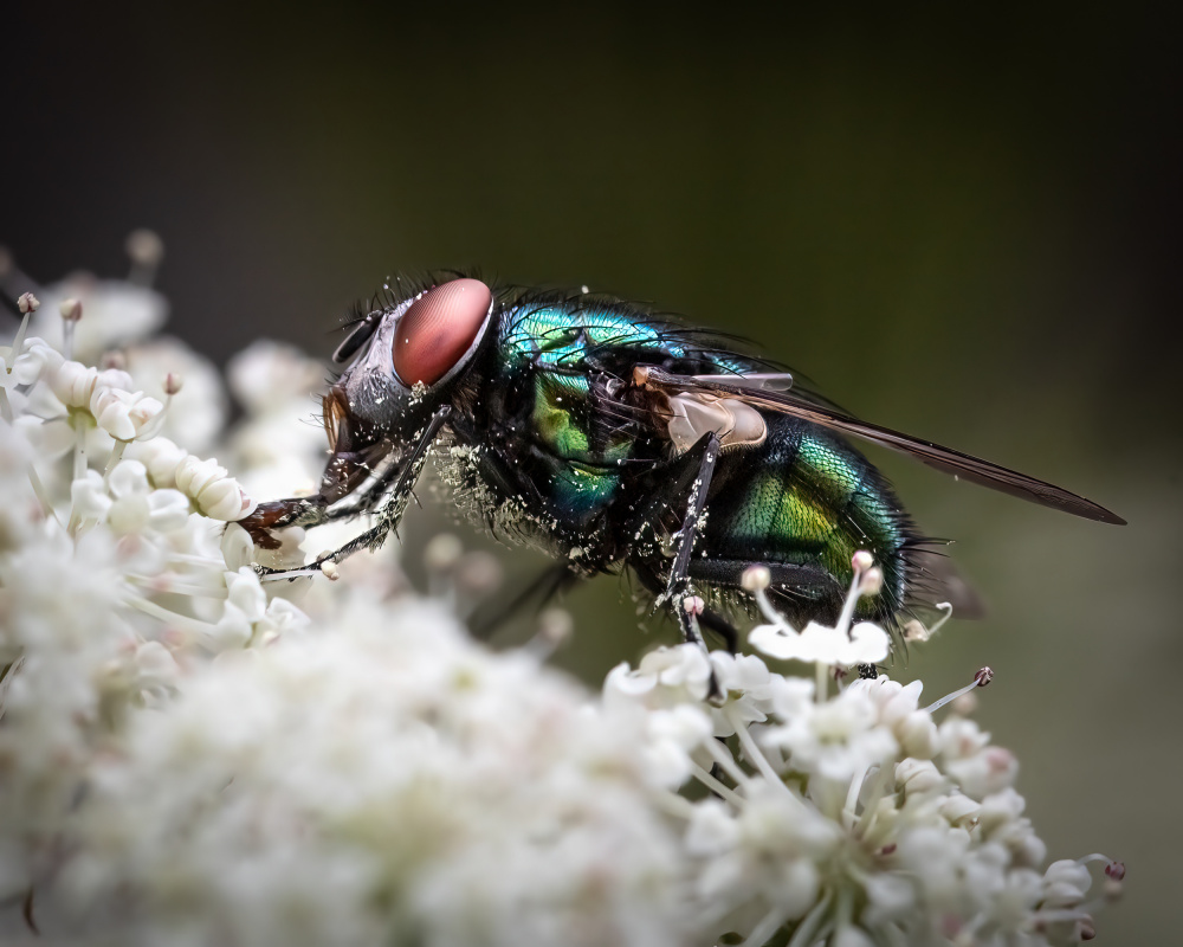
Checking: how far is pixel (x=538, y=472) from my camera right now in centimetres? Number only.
2.3

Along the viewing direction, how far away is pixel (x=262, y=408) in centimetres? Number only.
2.7

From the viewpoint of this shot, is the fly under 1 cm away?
no

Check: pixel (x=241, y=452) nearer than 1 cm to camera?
no

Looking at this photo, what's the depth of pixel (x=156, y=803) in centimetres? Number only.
1.6

